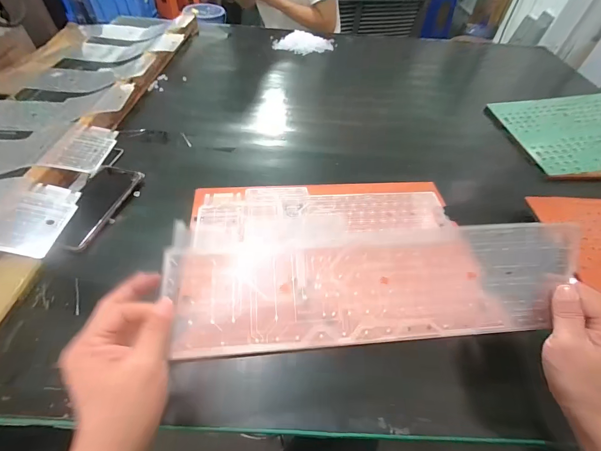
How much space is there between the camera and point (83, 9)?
1031mm

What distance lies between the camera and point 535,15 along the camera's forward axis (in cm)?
164.2

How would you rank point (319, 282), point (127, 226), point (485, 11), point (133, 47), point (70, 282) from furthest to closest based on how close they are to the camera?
1. point (485, 11)
2. point (133, 47)
3. point (127, 226)
4. point (70, 282)
5. point (319, 282)

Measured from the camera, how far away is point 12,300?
0.37 meters

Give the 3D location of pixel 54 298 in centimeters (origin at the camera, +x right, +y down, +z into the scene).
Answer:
(-31.9, 9.5, 38.2)

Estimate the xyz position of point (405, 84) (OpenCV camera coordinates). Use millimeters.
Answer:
(852, -1150, 2403)

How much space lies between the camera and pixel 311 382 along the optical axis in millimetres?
539

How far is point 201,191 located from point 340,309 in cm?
32.2

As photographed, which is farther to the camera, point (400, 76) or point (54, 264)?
point (400, 76)

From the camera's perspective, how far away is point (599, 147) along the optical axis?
0.62 meters

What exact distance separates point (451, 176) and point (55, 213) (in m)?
2.58

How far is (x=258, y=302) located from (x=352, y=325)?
96 mm

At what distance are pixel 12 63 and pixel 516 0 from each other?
2440 millimetres

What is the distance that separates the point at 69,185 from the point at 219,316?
0.40 meters

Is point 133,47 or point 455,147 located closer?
point 133,47

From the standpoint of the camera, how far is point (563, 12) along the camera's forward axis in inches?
59.08

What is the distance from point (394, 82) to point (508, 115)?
6.424 feet

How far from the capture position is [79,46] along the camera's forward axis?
0.96 m

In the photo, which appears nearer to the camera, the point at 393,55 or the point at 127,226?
the point at 127,226

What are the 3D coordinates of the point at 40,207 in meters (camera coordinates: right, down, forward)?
(-0.384, -0.026, 0.435)

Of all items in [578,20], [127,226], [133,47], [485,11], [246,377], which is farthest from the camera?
[485,11]

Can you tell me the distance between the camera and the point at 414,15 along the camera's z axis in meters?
1.91

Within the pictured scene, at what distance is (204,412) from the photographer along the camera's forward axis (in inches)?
18.79
